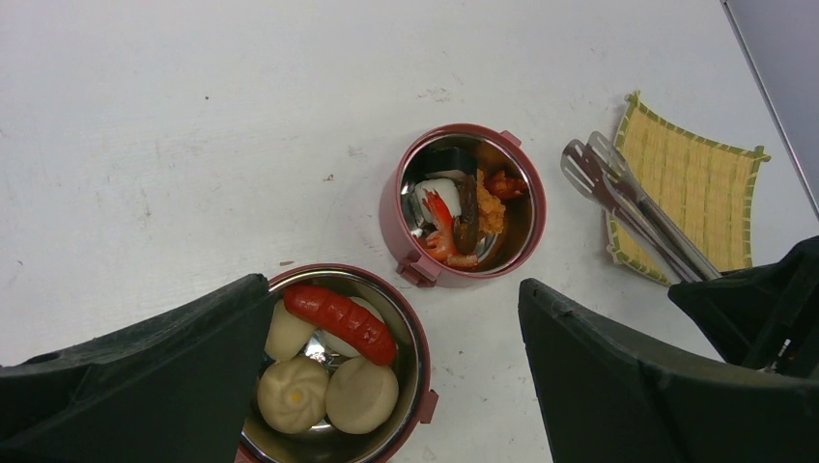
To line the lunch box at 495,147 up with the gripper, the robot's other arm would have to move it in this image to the left.
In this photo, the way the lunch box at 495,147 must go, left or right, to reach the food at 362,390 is left.
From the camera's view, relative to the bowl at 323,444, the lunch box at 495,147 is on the right.
